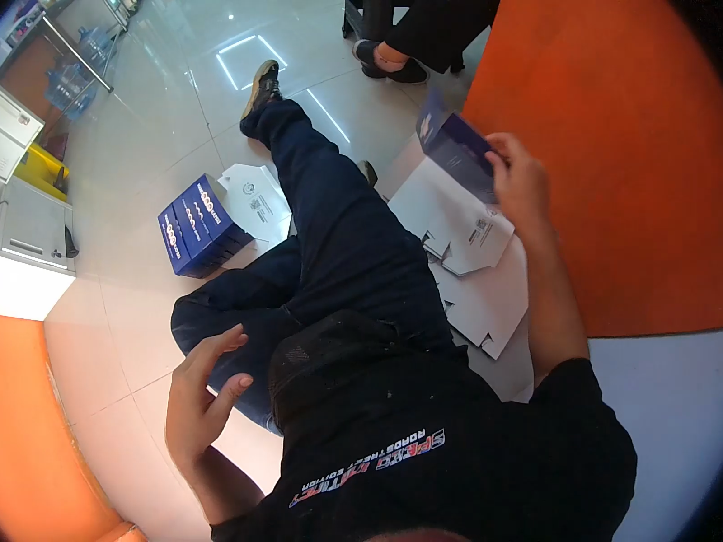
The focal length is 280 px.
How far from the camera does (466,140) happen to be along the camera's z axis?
13.93 inches

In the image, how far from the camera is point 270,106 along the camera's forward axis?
24.26 inches

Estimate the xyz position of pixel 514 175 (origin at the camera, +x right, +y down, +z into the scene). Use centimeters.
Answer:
(19.4, -11.9, 29.6)

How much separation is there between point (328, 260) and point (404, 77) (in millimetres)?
719

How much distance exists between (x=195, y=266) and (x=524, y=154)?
64.4 centimetres

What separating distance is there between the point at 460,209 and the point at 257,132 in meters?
0.55

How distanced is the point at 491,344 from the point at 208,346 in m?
0.58

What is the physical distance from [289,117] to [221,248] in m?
0.36

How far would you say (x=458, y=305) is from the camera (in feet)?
1.98

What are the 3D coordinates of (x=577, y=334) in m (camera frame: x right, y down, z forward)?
(0.279, 0.079, 0.267)

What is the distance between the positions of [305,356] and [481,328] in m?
0.43

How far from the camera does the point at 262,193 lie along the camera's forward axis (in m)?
0.68

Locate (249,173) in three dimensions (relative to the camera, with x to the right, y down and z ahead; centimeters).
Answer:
(-30.1, -26.9, 67.9)

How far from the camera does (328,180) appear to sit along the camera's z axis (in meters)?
0.46

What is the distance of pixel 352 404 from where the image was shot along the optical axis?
0.29 metres

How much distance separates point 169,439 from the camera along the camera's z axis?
208 millimetres

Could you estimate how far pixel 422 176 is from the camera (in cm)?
65.6

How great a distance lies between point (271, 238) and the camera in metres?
0.65
